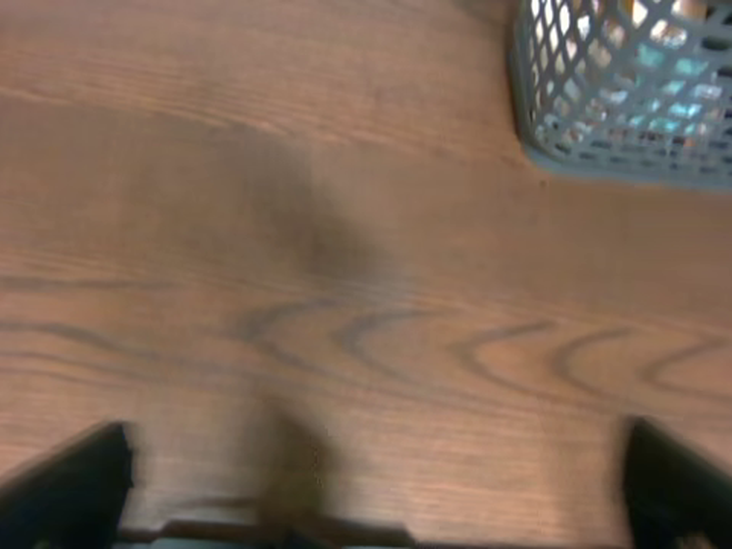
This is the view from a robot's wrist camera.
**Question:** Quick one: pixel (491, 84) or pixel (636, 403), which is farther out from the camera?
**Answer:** pixel (491, 84)

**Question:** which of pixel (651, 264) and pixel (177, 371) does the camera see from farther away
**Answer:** pixel (651, 264)

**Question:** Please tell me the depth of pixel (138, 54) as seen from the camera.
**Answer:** 52.9 centimetres

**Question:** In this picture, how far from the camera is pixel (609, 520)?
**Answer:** 43.7 centimetres

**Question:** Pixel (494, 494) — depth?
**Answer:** 42.7 centimetres

